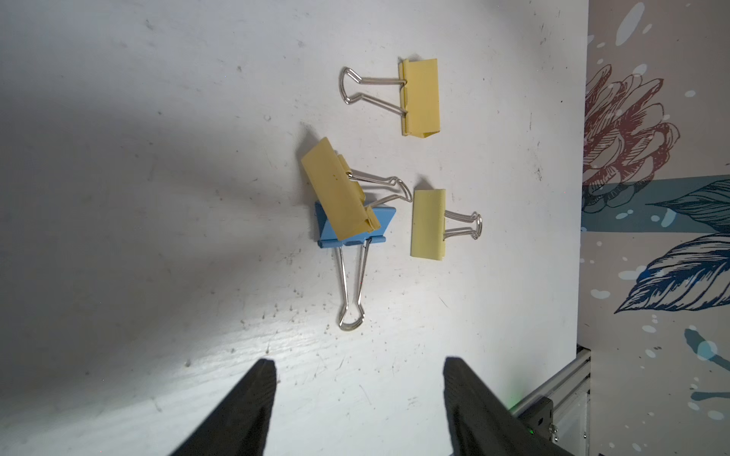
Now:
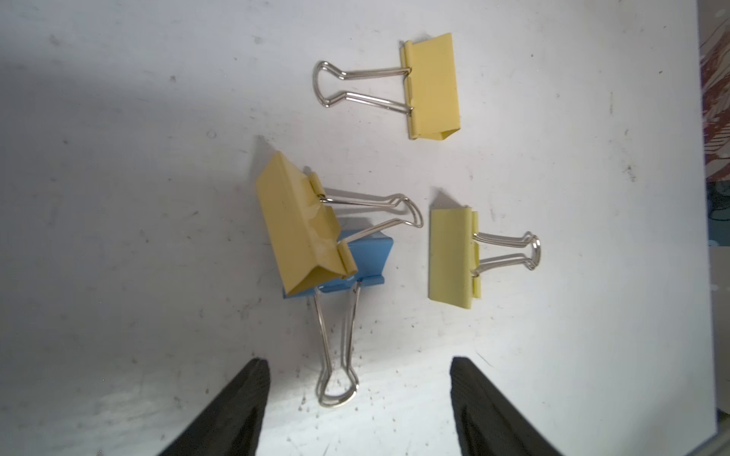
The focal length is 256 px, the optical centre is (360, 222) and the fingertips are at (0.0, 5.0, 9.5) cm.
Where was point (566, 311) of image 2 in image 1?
[495, 270]
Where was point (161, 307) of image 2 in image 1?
[231, 251]
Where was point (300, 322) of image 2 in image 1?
[326, 268]
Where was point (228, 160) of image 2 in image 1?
[279, 140]
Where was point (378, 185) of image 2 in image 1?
[380, 168]
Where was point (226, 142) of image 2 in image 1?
[277, 125]
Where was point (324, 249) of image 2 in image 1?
[362, 209]
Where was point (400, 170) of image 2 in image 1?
[395, 158]
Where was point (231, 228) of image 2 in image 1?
[280, 194]
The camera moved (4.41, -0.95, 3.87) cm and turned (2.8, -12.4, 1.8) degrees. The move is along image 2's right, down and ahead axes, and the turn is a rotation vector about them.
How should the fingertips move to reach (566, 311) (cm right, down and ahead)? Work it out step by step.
Same point in image 1: (495, 270)
Lens distortion: small
Without the rotation = (495, 270) rotated by (-2.8, 12.4, -1.8) degrees = (581, 286)
Disparity in y = 286 - 311 = -25 px
Pixels from centre = 286 - 222 = 64 px
Depth = (focal length · move down - pixels from centre · move ahead) / disparity = (256 · (-0.95) - 64 · 3.87) / (-25) = (-243.2 - 247.68) / (-25) = -490.88 / (-25) = 19.6 cm
Right of the camera ≈ 15.8 cm
Down from the camera ≈ 6.4 cm
Offset = (right, down, depth) - fingertips = (15.8, 6.4, 19.6) - (0.0, 5.0, 9.5) = (15.8, 1.4, 10.1) cm
Would closing now pinch that exact spot? no
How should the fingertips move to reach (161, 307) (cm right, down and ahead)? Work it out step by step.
Same point in image 1: (231, 251)
Lens distortion: small
Without the rotation = (231, 251) rotated by (-2.8, 12.4, -1.8) degrees = (295, 264)
Disparity in x = 295 - 161 = 134 px
Pixels from centre = 295 - 360 = -65 px
Depth = (focal length · move right - pixels from centre · move ahead) / disparity = (256 · 4.41 - (-65) · 3.87) / 134 = (1128.96 - (-251.55)) / 134 = 1380.51 / 134 = 10.3 cm
Right of the camera ≈ -8.0 cm
Down from the camera ≈ 3.2 cm
Offset = (right, down, depth) - fingertips = (-8.0, 3.2, 10.3) - (0.0, 5.0, 9.5) = (-8.0, -1.8, 0.8) cm
Would closing now pinch that exact spot? no
